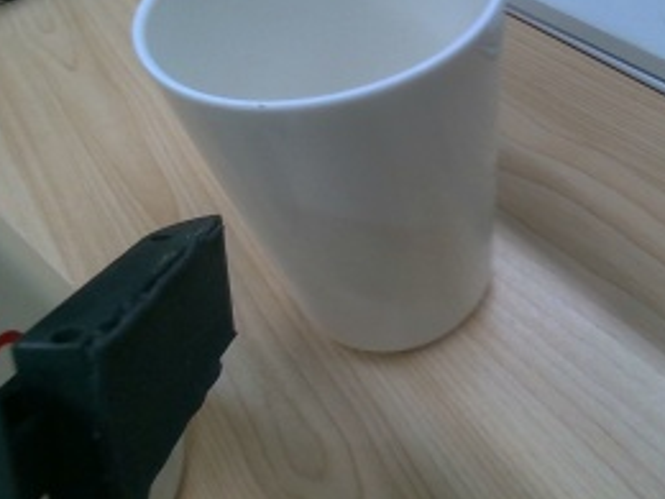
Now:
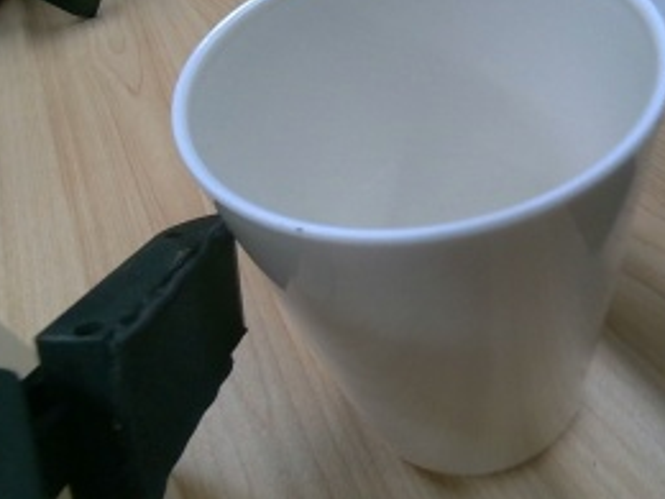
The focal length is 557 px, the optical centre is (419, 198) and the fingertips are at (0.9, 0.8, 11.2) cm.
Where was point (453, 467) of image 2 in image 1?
[395, 344]
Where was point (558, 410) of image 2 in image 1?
[473, 281]
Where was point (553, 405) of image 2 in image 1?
[467, 278]
